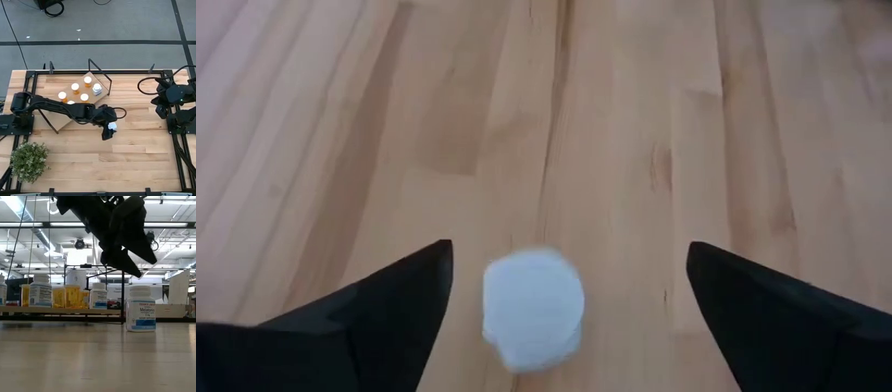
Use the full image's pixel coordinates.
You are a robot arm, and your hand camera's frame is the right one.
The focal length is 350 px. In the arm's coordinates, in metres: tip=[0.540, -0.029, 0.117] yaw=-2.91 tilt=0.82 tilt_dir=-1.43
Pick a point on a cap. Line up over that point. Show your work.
Cap: pixel (534, 324)
Spot straight below the gripper: (565, 283)
Offset right in the picture: about -0.012 m
Offset up in the picture: about -0.015 m
Picture right, in the arm's axes = (cos(yaw), sin(yaw)) = (cos(-2.91), sin(-2.91)) = (-0.973, -0.230)
Picture up, in the arm's axes = (-sin(yaw), cos(yaw)) = (0.230, -0.973)
Move = offset right * picture right + offset up * picture up = -0.012 * (-0.973, -0.230) + (-0.015) * (0.230, -0.973) = (0.008, 0.017) m
New position = tip + move = (0.540, -0.029) + (0.008, 0.017) = (0.548, -0.012) m
Distance to move = sqrt(0.008^2 + 0.017^2) = 0.019 m
Lined up before moving (within 0.02 m)? 0.019 < 0.02, so yes
